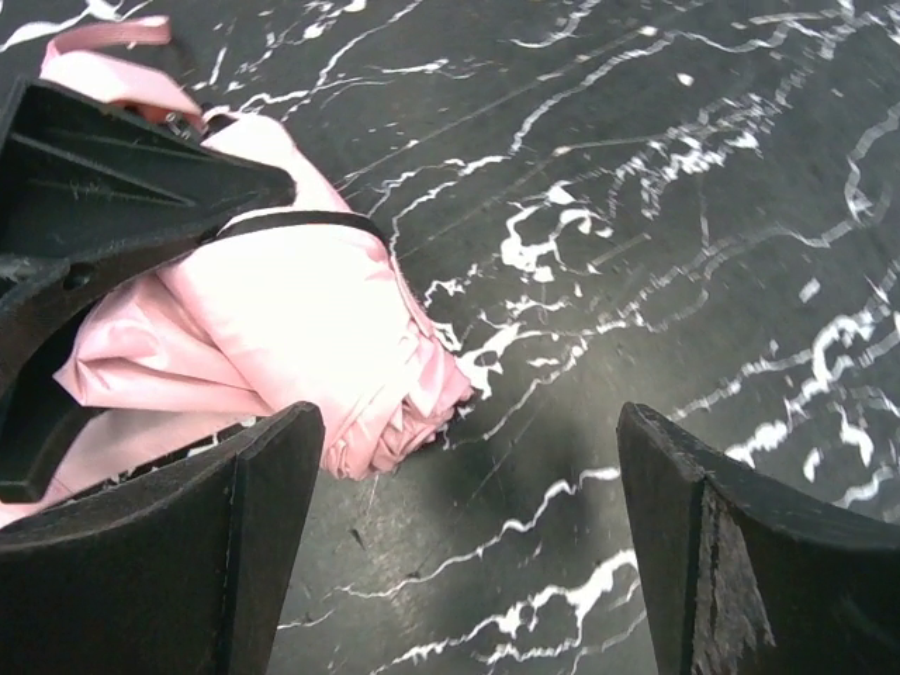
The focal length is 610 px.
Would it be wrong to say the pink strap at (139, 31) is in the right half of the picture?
Yes.
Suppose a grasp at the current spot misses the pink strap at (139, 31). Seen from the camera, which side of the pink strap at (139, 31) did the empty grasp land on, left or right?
Right.
